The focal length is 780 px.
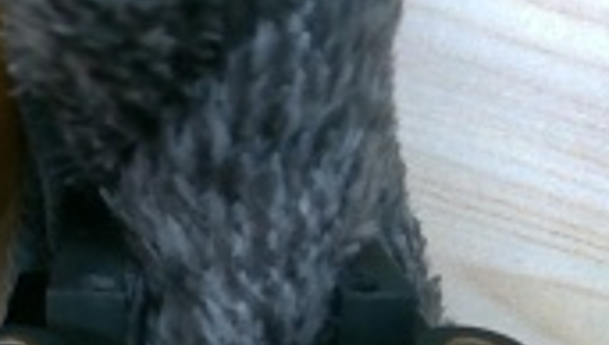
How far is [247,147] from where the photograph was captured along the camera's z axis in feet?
0.243

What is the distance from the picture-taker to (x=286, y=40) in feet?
0.243

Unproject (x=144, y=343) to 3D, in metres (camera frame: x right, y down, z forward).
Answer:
(-0.016, 0.017, 0.075)

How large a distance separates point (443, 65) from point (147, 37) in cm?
8.7

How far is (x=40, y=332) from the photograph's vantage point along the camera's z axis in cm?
7.1

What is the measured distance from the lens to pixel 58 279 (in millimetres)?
72

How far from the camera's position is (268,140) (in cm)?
7.5

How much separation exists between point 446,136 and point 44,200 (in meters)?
0.079

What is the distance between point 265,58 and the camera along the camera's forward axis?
74 mm

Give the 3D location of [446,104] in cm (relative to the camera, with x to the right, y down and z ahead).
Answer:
(2.4, -1.2, 14.5)

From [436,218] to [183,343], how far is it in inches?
2.92

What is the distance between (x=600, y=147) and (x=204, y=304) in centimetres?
9.7

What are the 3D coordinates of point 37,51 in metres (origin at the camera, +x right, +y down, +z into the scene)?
(-0.025, -0.012, 0.070)

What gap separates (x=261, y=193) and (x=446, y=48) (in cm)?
8.2

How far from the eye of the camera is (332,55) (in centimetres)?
7.7

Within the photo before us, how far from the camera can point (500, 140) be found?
14.6 cm

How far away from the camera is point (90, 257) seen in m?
0.076
